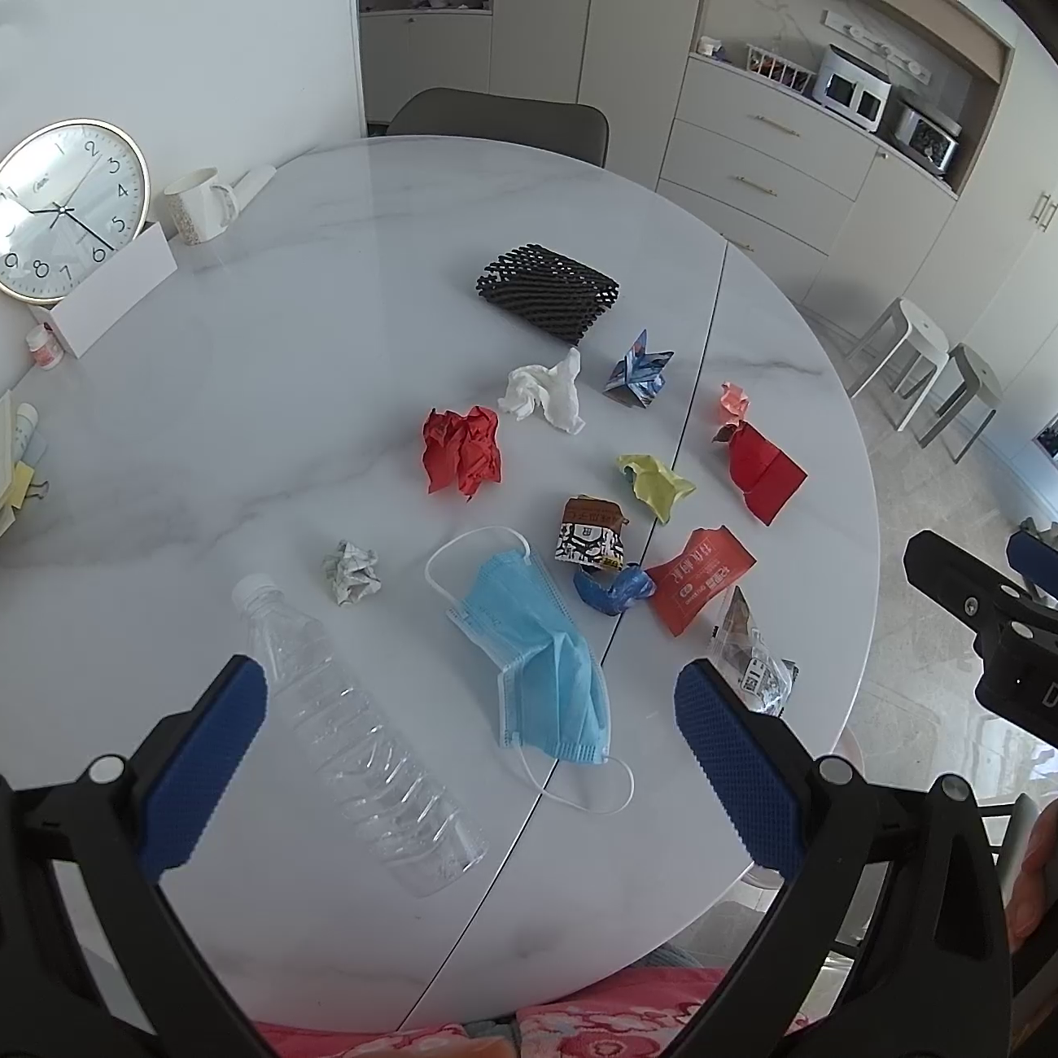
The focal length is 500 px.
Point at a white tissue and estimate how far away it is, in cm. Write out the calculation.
Position in the image: (547, 391)
Edge pixels: (506, 396), (575, 390)
Apparent span = sqrt((575 - 506)^2 + (396 - 390)^2) = 69 px
True span: about 5.8 cm
Depth = focal length * true span / apparent span = 500 * 5.8 / 69 = 42.0 cm
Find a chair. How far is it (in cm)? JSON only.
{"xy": [499, 123], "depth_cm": 73.6}
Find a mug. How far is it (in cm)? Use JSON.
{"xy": [198, 203], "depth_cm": 51.3}
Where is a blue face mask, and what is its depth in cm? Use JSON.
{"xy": [542, 651], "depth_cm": 28.2}
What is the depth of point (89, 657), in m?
0.310
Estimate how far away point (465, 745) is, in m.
0.301
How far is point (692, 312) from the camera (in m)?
0.505
